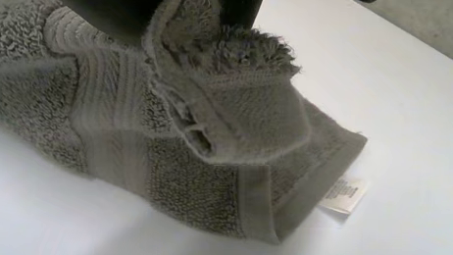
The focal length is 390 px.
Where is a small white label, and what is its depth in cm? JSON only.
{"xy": [342, 194], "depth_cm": 40.3}
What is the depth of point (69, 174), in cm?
34.0
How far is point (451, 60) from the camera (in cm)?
62.4
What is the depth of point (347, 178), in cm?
41.7
